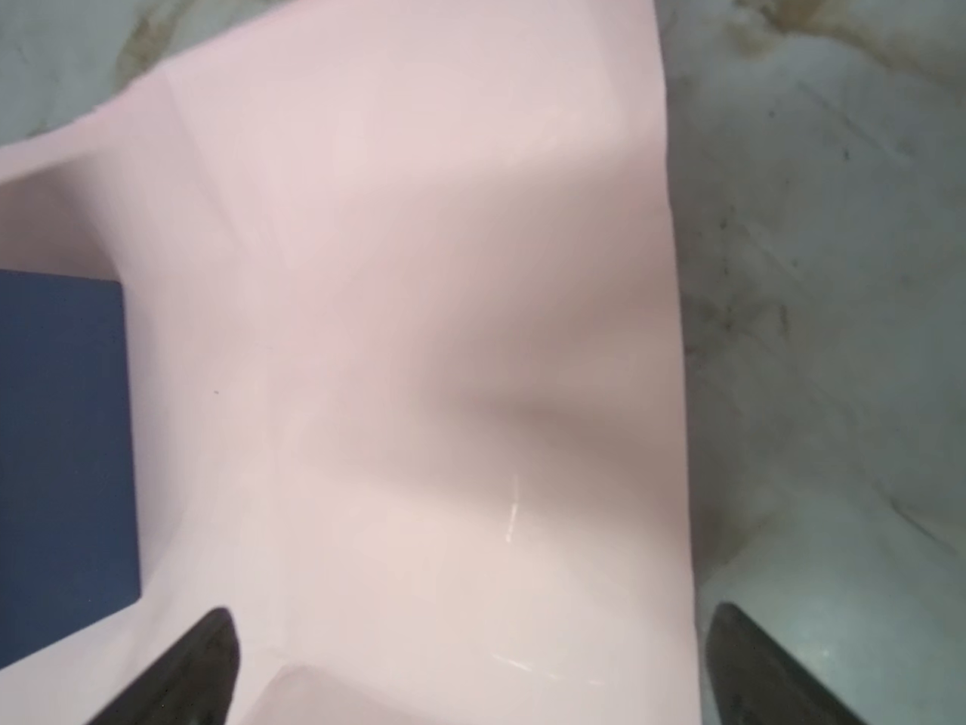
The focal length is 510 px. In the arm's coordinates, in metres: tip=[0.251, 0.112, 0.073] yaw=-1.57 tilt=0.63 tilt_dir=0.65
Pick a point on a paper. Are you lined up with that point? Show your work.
Paper: at (371, 209)
Going straight down, the gripper lands at: (548, 532)
Gap right in the picture ≈ -0.055 m
Gap up in the picture ≈ 0.092 m
Picture right, in the arm's axes = (cos(yaw), sin(yaw)) = (cos(-1.57), sin(-1.57)) = (0.001, -1.000)
Picture up, in the arm's axes = (-sin(yaw), cos(yaw)) = (1.000, 0.001)
Move = gap right × picture right + gap up × picture up = -0.055 × (0.001, -1.000) + 0.092 × (1.000, 0.001) = (0.092, 0.055) m
Target = tip + move = (0.251, 0.112) + (0.092, 0.055) = (0.343, 0.167) m
Distance to move = √(0.092² + 0.055²) = 0.107 m
Lined up (within 0.02 m)? 0.107 ≥ 0.02, so no
